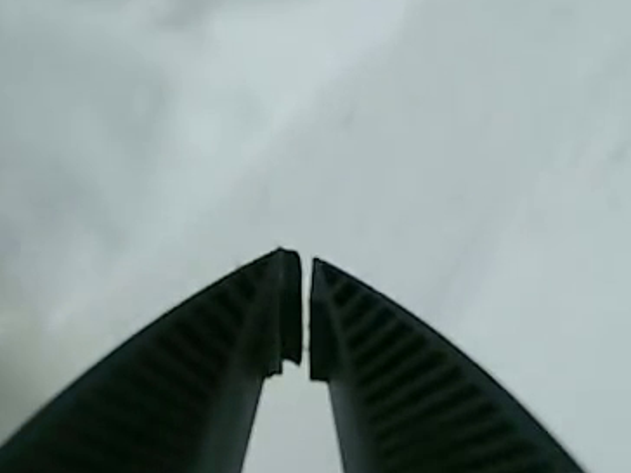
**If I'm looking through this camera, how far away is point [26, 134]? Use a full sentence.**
Along the camera's viewing axis, point [26, 134] is 0.228 metres out.

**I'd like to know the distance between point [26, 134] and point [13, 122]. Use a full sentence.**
In the real scene, point [26, 134] and point [13, 122] are separated by 0.005 metres, point to point.

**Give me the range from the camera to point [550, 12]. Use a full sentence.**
Looking through the camera, point [550, 12] is about 0.210 metres away.

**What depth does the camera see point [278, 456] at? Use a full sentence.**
Point [278, 456] sits 0.273 metres from the camera.

